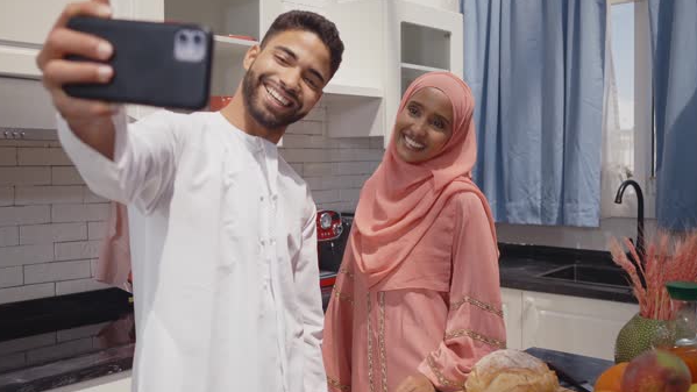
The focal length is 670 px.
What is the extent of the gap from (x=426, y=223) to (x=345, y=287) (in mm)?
295

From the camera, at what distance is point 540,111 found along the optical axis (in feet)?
10.5

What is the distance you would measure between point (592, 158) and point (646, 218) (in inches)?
14.9

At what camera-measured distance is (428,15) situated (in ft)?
10.4

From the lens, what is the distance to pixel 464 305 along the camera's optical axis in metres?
1.57

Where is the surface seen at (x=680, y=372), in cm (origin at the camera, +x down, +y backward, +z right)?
(22, -86, 42)

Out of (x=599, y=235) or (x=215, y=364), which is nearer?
(x=215, y=364)

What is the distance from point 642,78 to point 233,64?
1909 mm

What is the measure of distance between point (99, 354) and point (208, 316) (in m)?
0.89

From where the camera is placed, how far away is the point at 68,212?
2305 millimetres

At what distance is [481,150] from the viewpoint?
3.43 meters

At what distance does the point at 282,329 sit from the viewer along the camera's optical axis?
1218 mm

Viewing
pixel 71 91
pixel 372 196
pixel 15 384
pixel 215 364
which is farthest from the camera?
pixel 372 196

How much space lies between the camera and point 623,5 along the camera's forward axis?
3.21 metres

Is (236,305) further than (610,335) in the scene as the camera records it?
No

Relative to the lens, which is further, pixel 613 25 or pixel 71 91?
pixel 613 25

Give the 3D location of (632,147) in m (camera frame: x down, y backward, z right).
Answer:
(-0.23, -3.19, 1.33)

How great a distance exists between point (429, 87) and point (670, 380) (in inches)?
39.6

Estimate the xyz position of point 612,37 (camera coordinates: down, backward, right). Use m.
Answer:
(-0.76, -3.23, 1.26)

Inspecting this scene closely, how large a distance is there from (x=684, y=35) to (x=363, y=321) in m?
1.96

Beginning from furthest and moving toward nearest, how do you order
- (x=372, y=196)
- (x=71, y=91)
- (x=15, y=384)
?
1. (x=372, y=196)
2. (x=15, y=384)
3. (x=71, y=91)

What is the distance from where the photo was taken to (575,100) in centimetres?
311

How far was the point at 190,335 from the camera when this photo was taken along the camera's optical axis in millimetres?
1094
